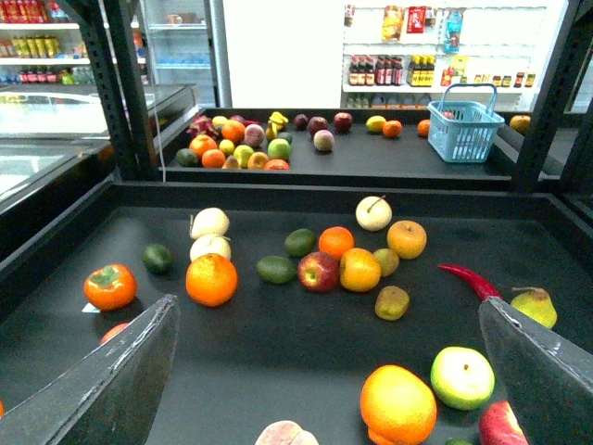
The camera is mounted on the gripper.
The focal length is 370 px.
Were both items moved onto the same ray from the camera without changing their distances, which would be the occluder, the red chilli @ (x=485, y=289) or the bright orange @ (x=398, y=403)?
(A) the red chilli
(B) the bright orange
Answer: B
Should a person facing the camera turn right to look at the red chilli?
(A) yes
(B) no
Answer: B
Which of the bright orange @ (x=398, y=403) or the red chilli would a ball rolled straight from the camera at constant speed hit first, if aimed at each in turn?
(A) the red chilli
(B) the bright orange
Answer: B
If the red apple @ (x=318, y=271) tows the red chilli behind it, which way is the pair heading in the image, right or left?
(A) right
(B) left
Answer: B
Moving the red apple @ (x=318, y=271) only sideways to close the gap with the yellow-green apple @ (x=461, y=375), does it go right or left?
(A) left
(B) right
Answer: B
